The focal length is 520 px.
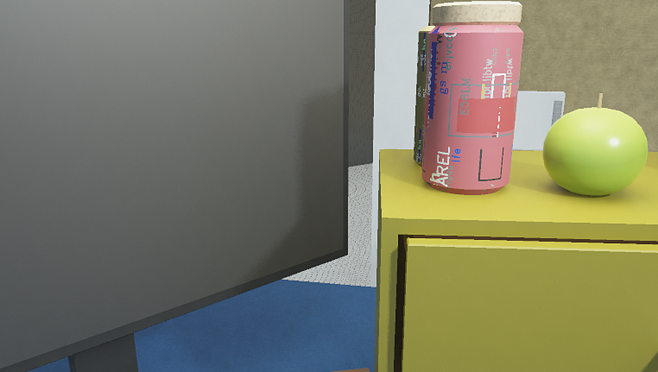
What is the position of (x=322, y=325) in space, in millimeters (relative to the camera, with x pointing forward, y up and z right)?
(781, -211, -10)

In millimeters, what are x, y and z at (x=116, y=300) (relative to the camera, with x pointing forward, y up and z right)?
(474, -105, -195)

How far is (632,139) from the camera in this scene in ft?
1.154

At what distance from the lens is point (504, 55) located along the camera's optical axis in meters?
0.357

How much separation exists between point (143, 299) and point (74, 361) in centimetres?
7.9

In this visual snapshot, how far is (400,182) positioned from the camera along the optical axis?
42.3cm

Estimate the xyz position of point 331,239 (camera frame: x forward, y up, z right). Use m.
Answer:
(0.644, -0.066, 0.003)

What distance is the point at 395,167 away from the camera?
0.472 m

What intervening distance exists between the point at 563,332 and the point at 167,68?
0.378m

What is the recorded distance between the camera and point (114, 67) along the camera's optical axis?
43.3 centimetres

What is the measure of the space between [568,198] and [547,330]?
10.0 centimetres

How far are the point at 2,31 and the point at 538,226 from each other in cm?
39.7

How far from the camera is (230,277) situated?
1.818 ft

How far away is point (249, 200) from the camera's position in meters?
0.550

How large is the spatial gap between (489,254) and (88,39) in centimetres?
34.5

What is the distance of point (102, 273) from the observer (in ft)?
1.510

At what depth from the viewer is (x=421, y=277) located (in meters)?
0.334
